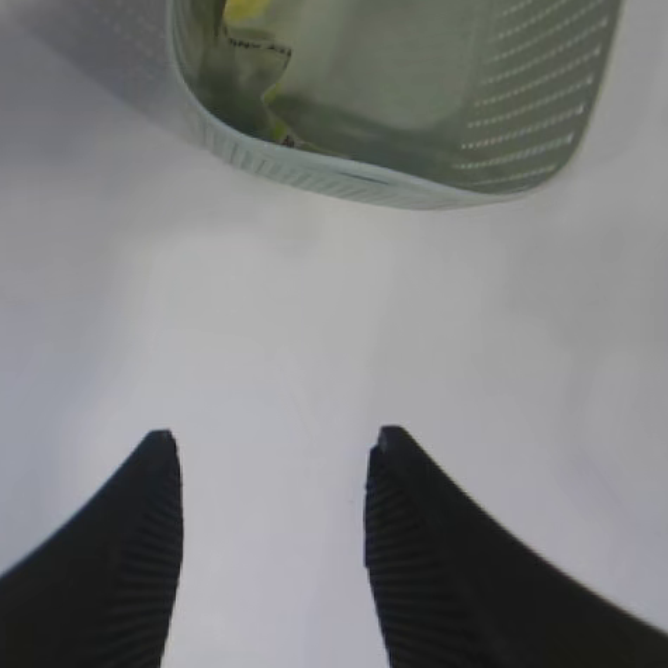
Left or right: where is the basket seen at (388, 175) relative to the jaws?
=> right
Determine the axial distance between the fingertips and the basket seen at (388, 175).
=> 123 mm
